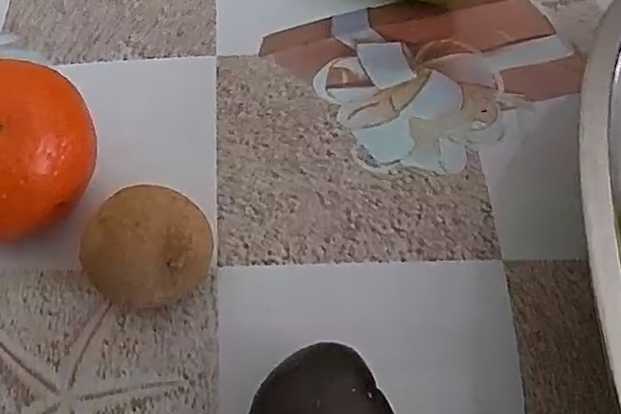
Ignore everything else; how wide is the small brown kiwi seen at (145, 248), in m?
My estimate is 0.026 meters.

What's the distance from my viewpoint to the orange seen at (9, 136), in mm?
It's about 108 millimeters away.

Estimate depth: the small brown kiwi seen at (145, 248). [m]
Approximately 0.110 meters.

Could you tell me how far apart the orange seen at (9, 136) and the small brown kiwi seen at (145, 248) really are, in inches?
The distance is about 1.4 inches.

